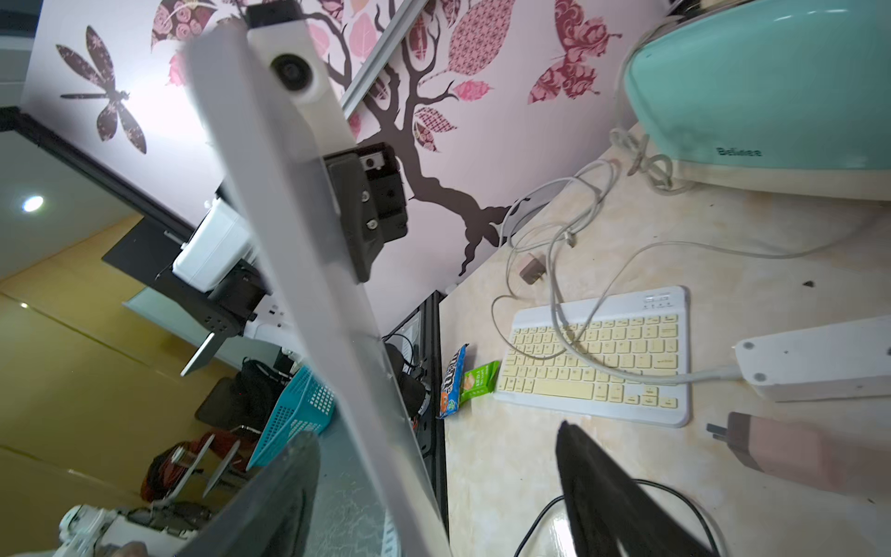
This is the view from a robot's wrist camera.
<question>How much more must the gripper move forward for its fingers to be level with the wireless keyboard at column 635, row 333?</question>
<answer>Roughly 23.7 cm.</answer>
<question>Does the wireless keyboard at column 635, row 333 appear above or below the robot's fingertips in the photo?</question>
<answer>Above.</answer>
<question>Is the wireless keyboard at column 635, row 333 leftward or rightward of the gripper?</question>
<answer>Right.</answer>
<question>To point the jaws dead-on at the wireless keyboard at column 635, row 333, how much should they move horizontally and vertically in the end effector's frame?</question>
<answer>Right 23.6 cm and down 14.1 cm.</answer>
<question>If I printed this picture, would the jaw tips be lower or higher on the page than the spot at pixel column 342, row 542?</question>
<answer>Higher.</answer>
